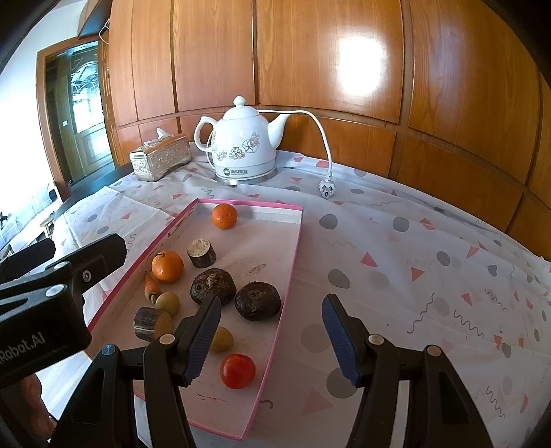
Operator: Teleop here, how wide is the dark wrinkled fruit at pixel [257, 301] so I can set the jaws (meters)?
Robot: 0.040 m
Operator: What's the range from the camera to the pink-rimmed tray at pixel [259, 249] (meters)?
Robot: 0.282 m
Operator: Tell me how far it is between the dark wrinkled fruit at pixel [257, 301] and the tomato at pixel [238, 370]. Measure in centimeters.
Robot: 6.3 cm
